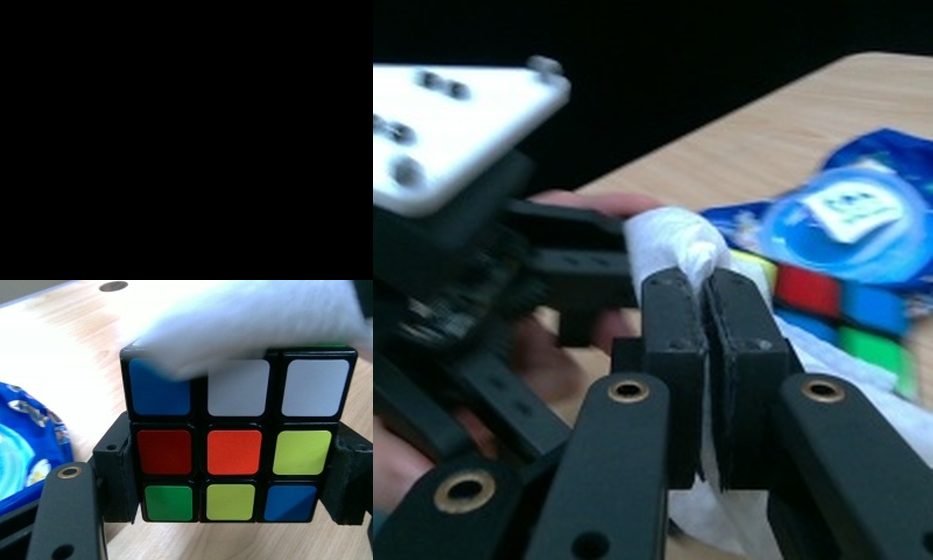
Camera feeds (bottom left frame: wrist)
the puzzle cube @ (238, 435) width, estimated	58 mm.
